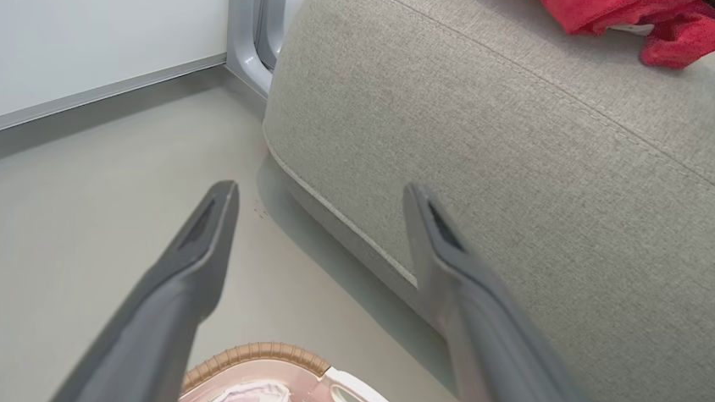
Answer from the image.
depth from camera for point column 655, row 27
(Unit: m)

0.306 m

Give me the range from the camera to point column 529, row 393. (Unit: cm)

6.5 cm

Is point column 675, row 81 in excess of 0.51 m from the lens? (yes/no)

no

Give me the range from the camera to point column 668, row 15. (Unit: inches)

11.1 in

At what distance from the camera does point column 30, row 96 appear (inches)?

18.8 in

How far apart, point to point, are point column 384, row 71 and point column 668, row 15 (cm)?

19.2 cm

